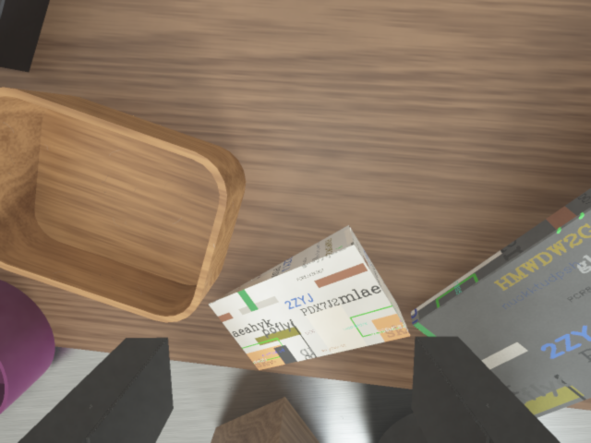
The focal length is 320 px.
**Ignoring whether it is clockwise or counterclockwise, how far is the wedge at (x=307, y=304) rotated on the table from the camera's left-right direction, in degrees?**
32°

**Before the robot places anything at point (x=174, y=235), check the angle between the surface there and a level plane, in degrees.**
0°

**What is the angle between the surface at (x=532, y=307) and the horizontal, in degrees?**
14°

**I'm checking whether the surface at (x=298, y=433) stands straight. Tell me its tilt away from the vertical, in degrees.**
0°

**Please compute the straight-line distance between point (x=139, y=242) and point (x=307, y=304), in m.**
0.08 m

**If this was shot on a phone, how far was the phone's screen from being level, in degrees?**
17°

